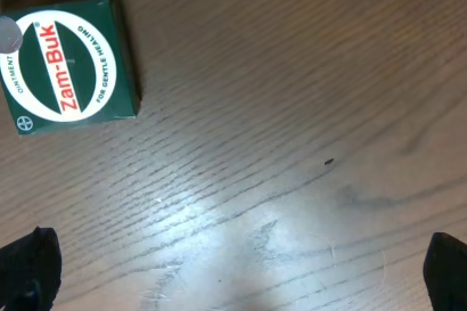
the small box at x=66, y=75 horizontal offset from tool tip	0.087 metres to the left
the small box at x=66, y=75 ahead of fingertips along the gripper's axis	0.104 metres
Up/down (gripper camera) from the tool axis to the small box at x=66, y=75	up
